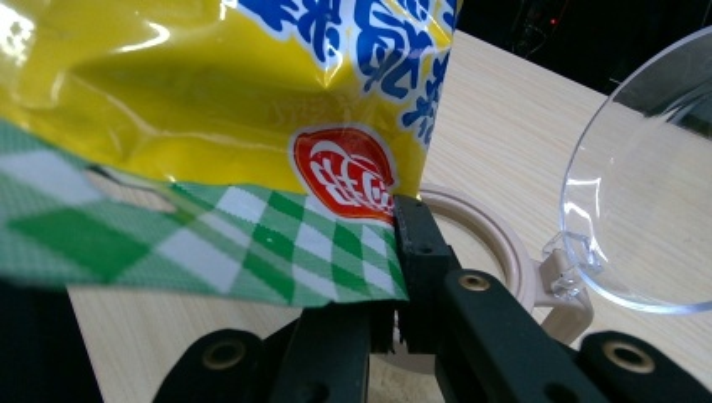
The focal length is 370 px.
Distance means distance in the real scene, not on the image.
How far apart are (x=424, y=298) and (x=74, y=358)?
8.18 inches

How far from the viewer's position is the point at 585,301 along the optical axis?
0.135 meters

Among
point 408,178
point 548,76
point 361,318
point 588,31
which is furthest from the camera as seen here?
point 588,31

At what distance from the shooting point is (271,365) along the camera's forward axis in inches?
2.41

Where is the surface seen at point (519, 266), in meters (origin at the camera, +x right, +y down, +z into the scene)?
(0.062, 0.025, 0.138)

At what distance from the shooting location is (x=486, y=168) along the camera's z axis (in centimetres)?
33.9

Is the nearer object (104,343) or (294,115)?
(294,115)

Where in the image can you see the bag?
[252,244]

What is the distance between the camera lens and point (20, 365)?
7.28 inches

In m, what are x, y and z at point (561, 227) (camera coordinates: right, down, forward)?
(0.076, 0.010, 0.134)

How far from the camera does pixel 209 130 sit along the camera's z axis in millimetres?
75

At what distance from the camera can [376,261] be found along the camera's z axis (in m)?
0.076

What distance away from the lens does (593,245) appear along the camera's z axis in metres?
0.128

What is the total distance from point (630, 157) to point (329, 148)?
0.113 meters

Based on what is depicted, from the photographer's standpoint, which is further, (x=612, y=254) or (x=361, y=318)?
(x=612, y=254)

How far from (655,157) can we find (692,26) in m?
1.915

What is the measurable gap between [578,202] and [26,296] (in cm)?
29.1

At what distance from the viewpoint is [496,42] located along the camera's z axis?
1640 millimetres
